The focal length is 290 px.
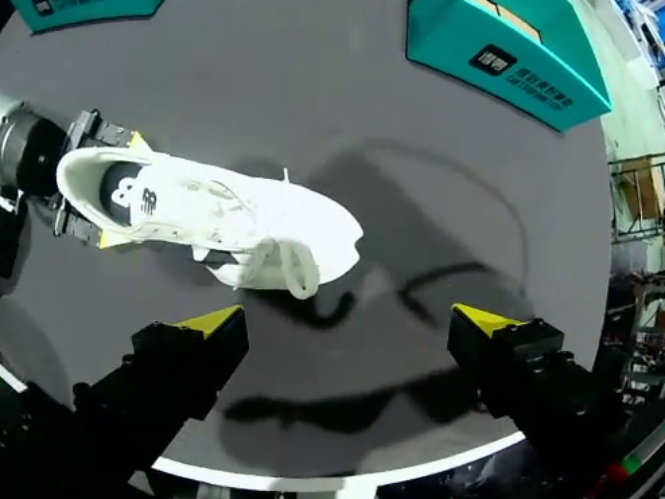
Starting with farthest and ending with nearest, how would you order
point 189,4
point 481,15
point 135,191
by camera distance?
point 189,4 → point 481,15 → point 135,191

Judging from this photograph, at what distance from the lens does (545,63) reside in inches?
9.51

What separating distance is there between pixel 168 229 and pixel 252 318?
0.144 metres

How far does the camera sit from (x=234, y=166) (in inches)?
11.40

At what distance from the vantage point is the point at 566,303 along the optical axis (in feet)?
1.314

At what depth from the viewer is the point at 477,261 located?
1.152 ft

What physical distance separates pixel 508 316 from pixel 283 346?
0.322 m

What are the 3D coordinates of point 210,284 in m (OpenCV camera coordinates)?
(-0.130, 0.040, 0.286)

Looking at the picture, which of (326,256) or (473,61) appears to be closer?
(326,256)

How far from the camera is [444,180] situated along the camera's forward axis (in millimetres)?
340

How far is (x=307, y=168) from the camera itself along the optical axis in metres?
0.305

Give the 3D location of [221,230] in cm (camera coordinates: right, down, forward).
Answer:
(-8.4, -1.2, 20.5)

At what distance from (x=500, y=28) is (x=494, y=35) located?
1.5 centimetres

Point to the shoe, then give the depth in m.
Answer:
(214,215), 0.201 m

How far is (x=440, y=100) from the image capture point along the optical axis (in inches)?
13.38

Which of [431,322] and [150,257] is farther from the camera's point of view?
[431,322]

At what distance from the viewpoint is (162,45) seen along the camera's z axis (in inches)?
10.29

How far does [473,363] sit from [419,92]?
35.9 cm
